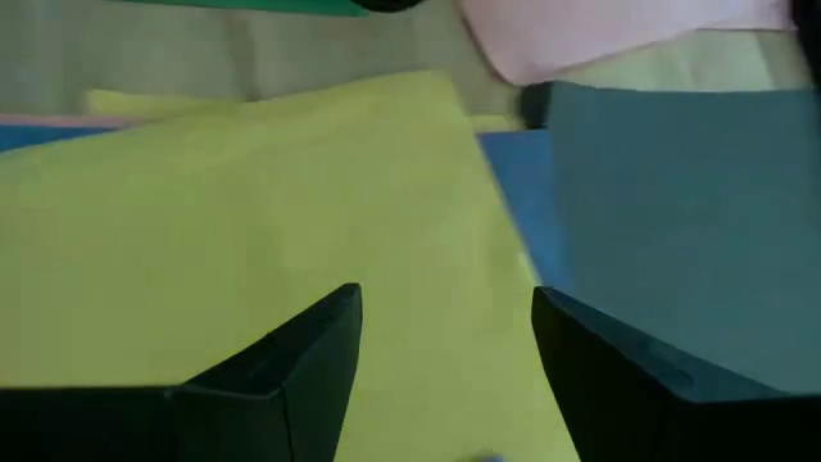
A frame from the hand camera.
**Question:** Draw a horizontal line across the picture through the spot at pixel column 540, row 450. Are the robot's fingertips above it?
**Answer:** yes

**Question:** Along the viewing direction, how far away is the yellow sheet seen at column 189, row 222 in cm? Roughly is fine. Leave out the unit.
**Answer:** 18

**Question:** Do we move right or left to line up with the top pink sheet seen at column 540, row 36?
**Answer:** right

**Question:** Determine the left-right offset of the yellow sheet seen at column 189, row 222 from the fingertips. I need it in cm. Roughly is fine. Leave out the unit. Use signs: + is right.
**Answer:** -11

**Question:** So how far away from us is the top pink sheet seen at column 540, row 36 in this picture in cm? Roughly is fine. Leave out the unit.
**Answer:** 27

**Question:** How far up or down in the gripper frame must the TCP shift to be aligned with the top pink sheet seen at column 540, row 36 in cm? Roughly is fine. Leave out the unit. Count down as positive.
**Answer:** -8

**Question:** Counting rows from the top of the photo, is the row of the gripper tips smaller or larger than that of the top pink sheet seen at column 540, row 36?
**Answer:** larger

